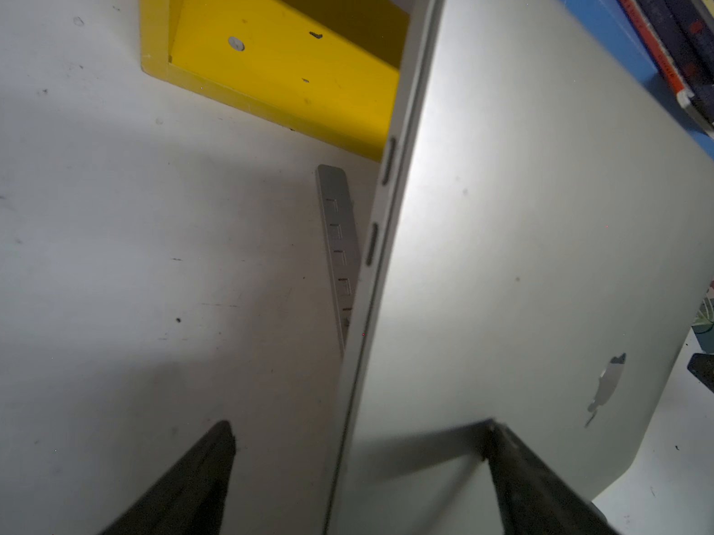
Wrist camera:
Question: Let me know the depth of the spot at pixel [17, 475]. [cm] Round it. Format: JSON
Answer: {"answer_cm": 10}

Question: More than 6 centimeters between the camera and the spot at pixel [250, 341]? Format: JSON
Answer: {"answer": true}

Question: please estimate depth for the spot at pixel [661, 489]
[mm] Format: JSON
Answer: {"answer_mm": 291}

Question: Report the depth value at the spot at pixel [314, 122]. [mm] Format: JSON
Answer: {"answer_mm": 205}

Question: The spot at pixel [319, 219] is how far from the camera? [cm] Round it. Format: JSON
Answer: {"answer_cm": 19}

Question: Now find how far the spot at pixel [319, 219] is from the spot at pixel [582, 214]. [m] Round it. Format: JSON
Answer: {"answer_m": 0.14}

